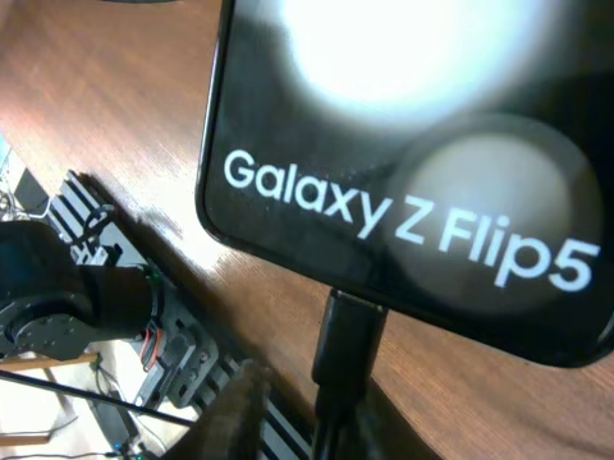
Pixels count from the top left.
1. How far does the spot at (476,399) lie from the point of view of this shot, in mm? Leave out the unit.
259
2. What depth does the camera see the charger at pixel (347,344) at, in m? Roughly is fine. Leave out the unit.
0.08
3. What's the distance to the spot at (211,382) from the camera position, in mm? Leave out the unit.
335
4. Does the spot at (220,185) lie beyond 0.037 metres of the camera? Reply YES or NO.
YES
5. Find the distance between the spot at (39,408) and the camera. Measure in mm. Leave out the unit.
1777
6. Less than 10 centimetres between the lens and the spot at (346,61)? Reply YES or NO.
YES
